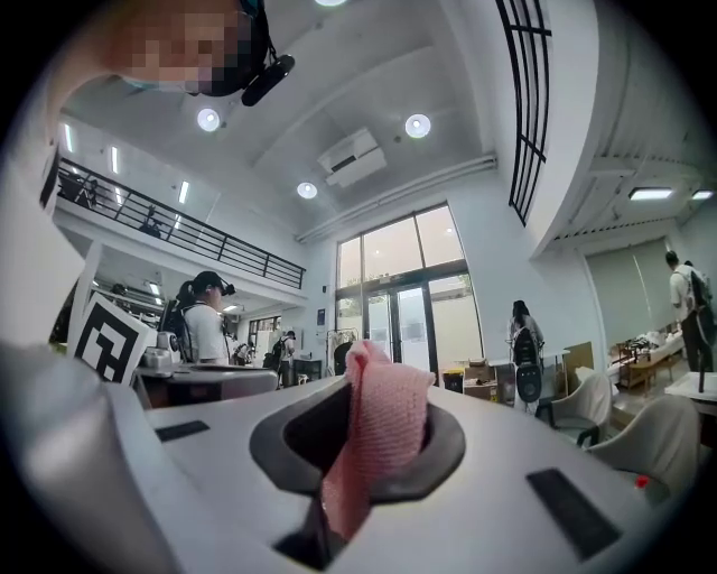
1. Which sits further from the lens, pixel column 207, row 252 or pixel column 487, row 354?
Pixel column 207, row 252.
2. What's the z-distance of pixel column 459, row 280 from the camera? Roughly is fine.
334 cm.
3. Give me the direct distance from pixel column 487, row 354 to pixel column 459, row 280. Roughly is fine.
160 cm.
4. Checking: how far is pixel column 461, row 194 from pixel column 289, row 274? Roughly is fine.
531 cm.
